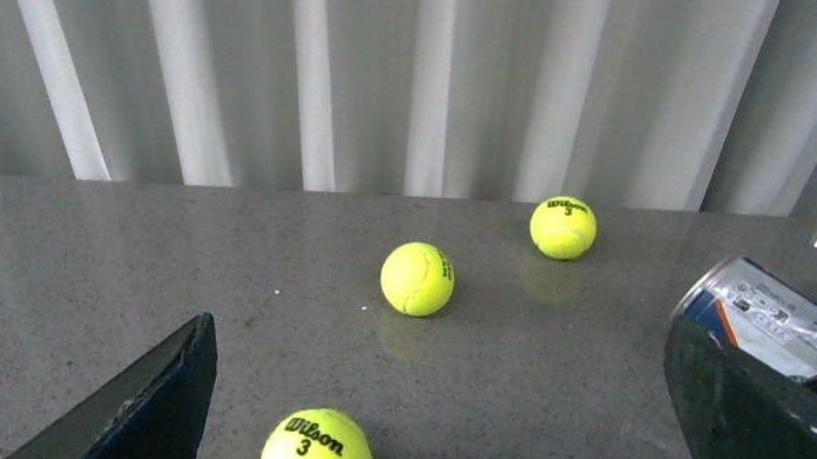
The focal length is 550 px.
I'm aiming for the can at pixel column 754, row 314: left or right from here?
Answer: right
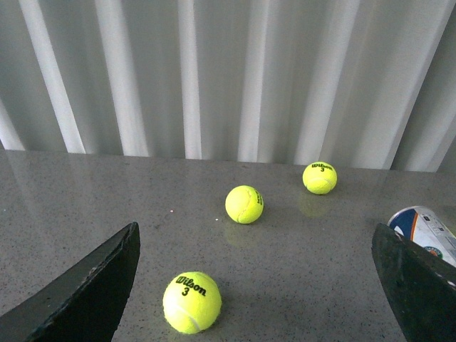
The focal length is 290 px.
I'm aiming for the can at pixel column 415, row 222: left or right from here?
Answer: right
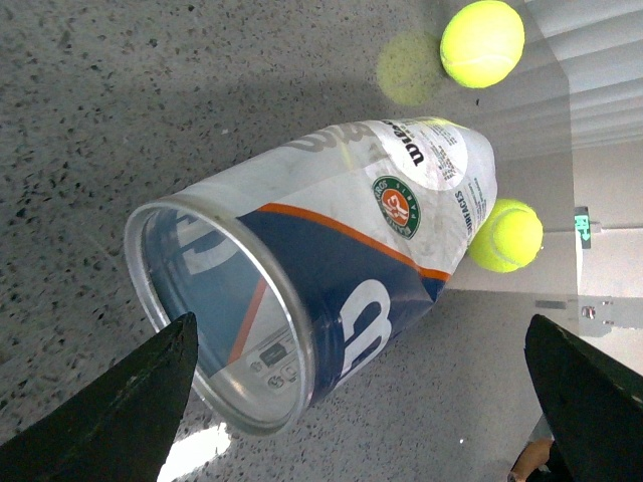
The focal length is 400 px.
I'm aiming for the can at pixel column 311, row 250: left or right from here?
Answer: left
